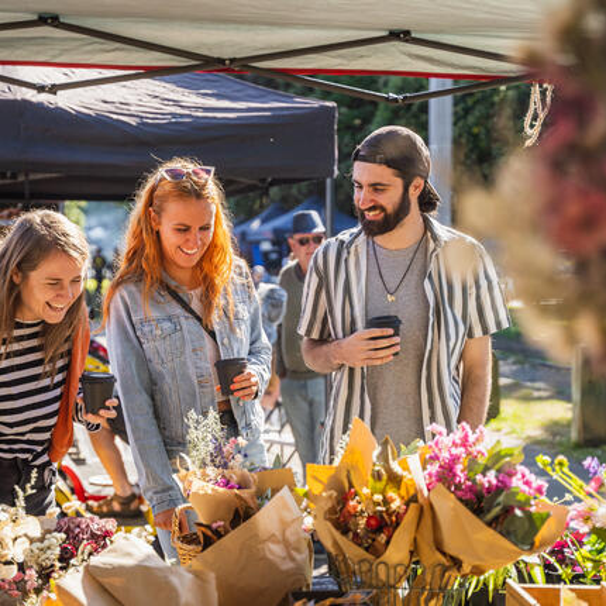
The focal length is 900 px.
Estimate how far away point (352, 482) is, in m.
1.550
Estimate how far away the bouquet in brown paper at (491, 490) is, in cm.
148.8
